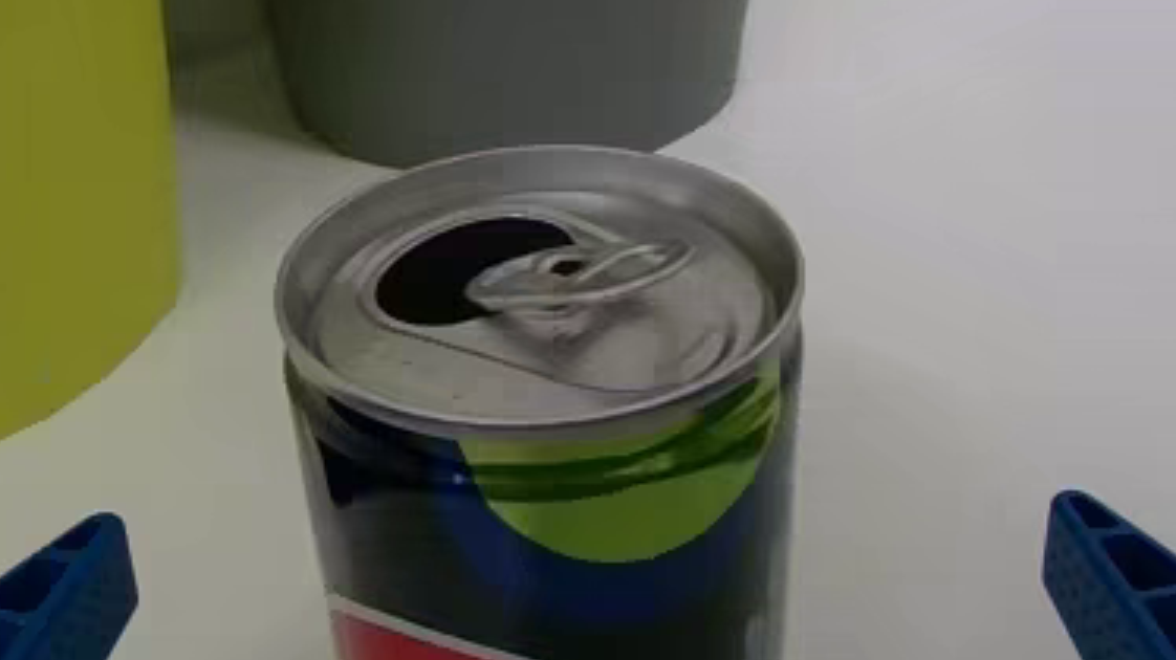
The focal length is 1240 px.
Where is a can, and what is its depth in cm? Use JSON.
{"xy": [548, 473], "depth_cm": 10.4}
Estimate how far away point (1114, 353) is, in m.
0.284
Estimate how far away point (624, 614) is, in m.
0.113
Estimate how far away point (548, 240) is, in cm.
12.9
